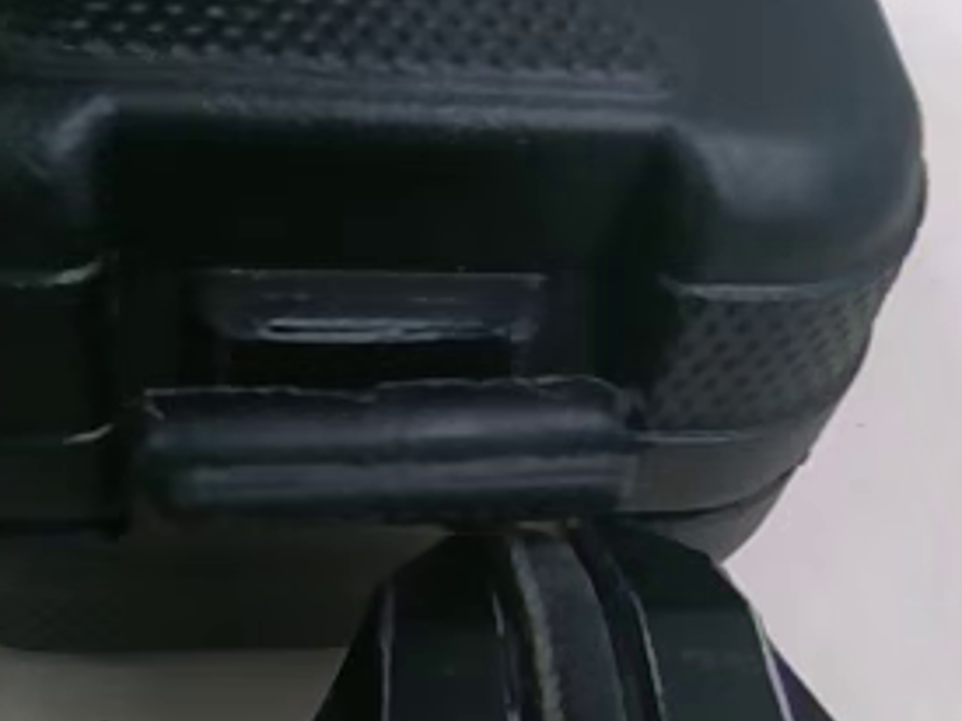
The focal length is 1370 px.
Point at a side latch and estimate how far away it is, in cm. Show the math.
Location: (376, 435)
Endpoints: (145, 394), (628, 400)
Span in the image = √((628 − 145)² + (400 − 394)²) = 483 px
True span ≈ 2.8 cm
Distance = focal length × true span ÷ span in the image = 1370 × 2.8 ÷ 483 = 7.9 cm
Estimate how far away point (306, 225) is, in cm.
7.4
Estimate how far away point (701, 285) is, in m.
0.078
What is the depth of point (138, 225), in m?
0.073
